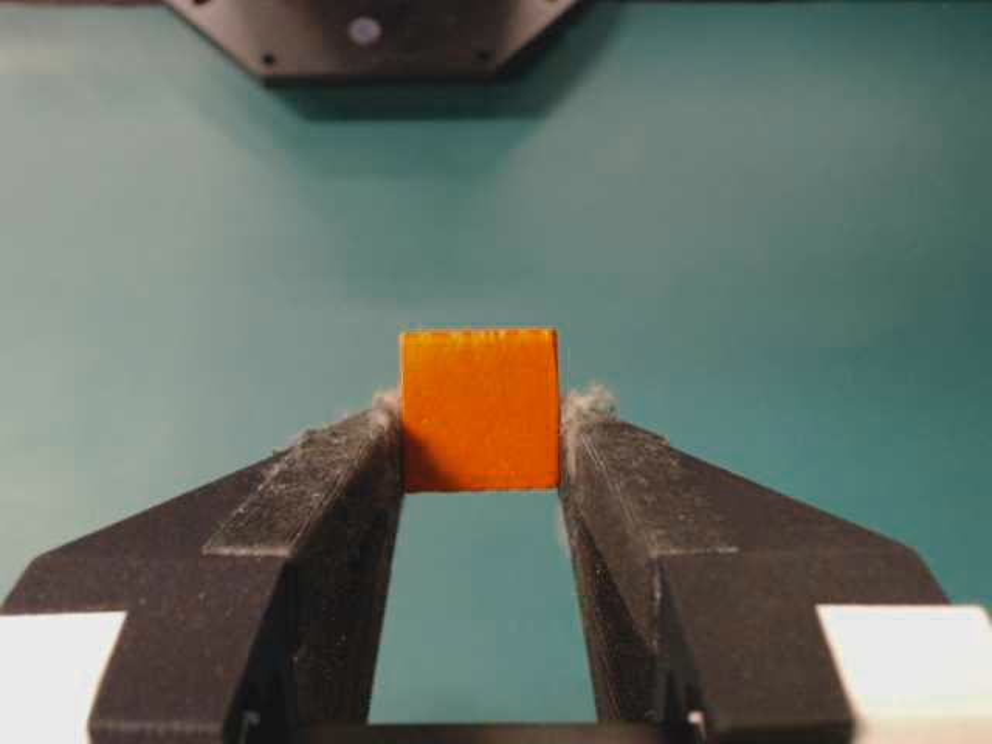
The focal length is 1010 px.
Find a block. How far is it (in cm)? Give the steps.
Pixel: (479, 408)
Opposite edges: (478, 330), (482, 490)
Size in pixels = √((482 - 478)² + (490 - 330)²) = 160 px
Actual size ≈ 2.5 cm
Distance = focal length · actual size / size in pixels = 1010 · 2.5 / 160 = 15.8 cm
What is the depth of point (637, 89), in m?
0.38
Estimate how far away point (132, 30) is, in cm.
38.7
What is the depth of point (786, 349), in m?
0.34
